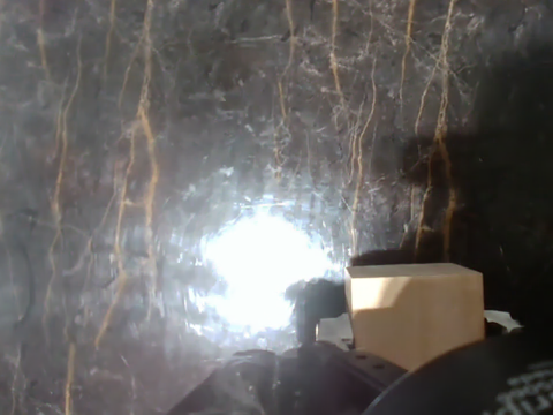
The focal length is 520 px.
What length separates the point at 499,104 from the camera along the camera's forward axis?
248mm

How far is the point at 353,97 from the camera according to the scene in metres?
0.26

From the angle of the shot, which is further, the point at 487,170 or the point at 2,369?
the point at 2,369

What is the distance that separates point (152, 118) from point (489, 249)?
0.18 meters

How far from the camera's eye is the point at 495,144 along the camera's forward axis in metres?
0.25

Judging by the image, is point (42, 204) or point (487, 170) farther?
point (42, 204)

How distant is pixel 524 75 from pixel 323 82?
0.10m

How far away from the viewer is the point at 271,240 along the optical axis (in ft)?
0.85

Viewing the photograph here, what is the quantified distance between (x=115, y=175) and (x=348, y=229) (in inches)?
4.66

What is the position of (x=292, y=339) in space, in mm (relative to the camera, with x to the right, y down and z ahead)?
(8, 65, 256)

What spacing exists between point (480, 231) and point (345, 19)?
12.4 centimetres

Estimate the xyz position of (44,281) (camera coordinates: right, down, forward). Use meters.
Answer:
(-0.114, 0.037, 0.269)

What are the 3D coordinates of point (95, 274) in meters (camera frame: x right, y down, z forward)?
(-0.089, 0.033, 0.267)

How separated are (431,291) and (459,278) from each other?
0.035ft

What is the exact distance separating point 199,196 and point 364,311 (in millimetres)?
116

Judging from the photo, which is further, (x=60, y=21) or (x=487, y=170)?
(x=60, y=21)

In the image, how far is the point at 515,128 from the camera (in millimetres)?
247

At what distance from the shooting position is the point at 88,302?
0.27m

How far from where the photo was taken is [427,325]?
17.6cm

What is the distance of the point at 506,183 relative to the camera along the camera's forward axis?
0.25 m

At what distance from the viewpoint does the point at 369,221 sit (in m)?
0.25
